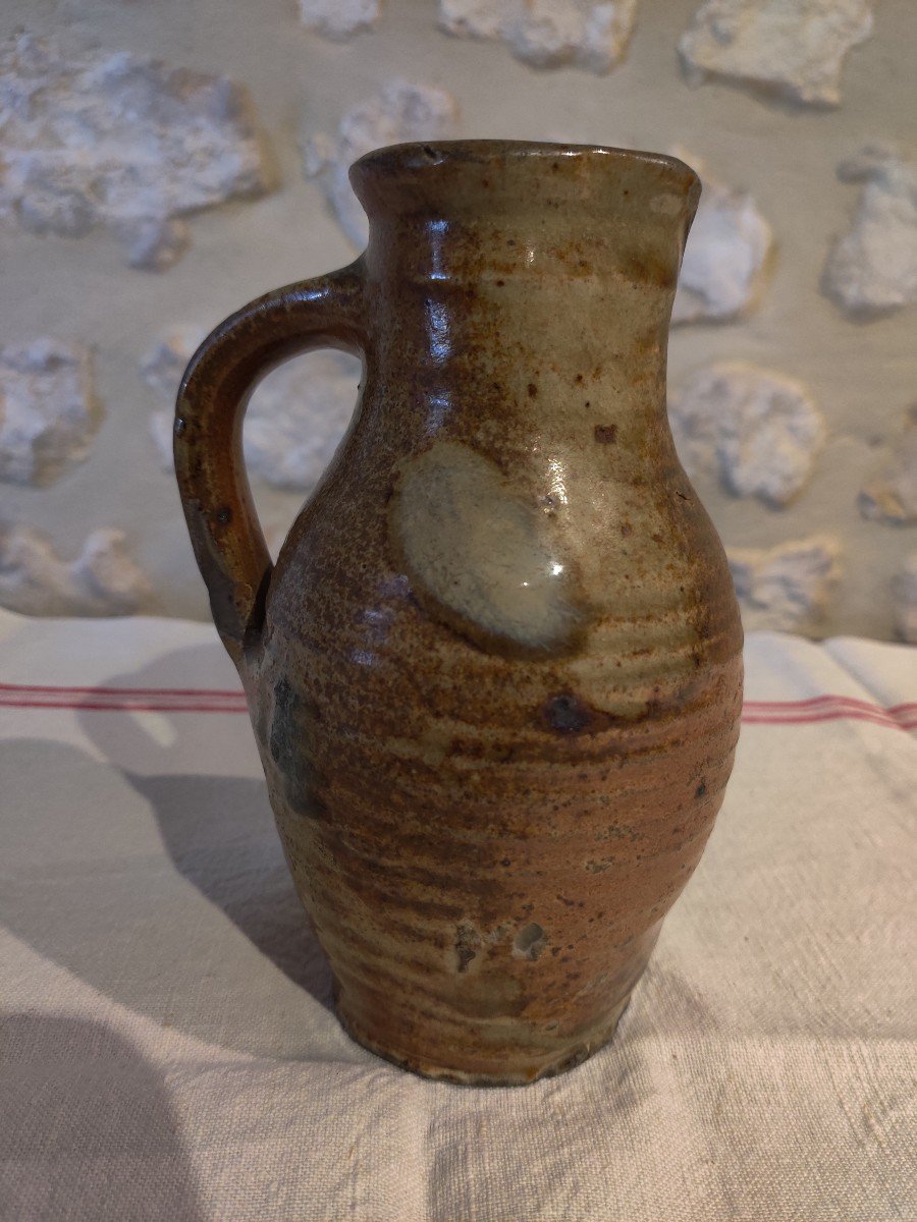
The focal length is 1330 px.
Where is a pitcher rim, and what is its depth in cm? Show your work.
Location: (508, 152)
Edge pixels: (357, 159), (695, 171)
Size in the image = √((695 - 357)² + (171 - 159)²) = 338 px
Physical size ≈ 7.9 cm
Distance = focal length × physical size / size in the image = 1330 × 7.9 / 338 = 31.1 cm
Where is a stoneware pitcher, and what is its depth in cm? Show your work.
Location: (483, 603)
Edge pixels: (476, 141), (483, 1079)
Size in the image = √((483 - 476)² + (1079 - 141)²) = 938 px
Physical size ≈ 23.0 cm
Distance = focal length × physical size / size in the image = 1330 × 23.0 / 938 = 32.6 cm
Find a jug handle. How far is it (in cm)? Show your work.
Location: (221, 435)
Edge pixels: (232, 659), (287, 285)
Size in the image = √((287 - 232)² + (659 - 285)²) = 378 px
Physical size ≈ 10.5 cm
Distance = focal length × physical size / size in the image = 1330 × 10.5 / 378 = 36.9 cm
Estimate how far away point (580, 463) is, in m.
0.322
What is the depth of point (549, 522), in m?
0.316
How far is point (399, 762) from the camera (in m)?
0.320
